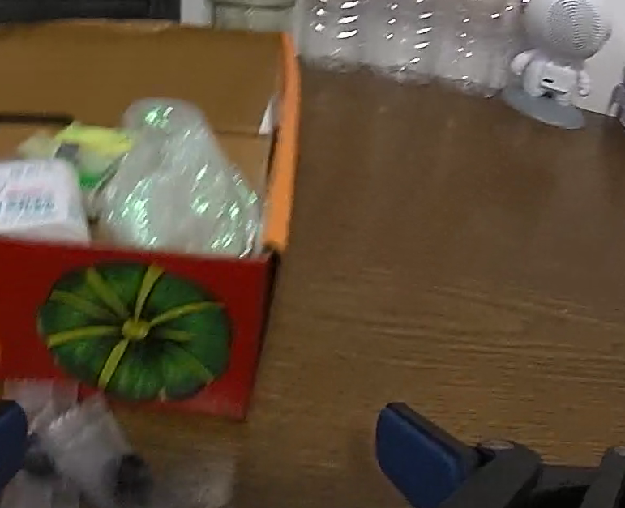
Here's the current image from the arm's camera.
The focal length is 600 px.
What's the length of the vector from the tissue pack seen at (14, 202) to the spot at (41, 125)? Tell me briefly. That's roughly 17.9 cm.
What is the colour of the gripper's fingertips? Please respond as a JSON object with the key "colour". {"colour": "blue"}
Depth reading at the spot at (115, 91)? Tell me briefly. About 35.5 cm.
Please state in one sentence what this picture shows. The picture shows an open cardboard box holding several items on a wooden surface, with clear plastic containers and a small figure in the background.
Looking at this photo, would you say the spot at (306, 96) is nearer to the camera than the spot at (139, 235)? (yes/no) No
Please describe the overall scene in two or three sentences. An open box with a picture of a round, ribbed vegetable on its front stands on the left of a brown wood-grain surface, containing a white package, shiny clear plastic and a yellow-green item. Clear plastic containers and a white figure with a round head stand at the back. Parts of a gripper are visible along the lower edge, near some clear plastic packaging in front of the box.
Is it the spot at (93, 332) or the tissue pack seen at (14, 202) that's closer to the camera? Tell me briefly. the spot at (93, 332)
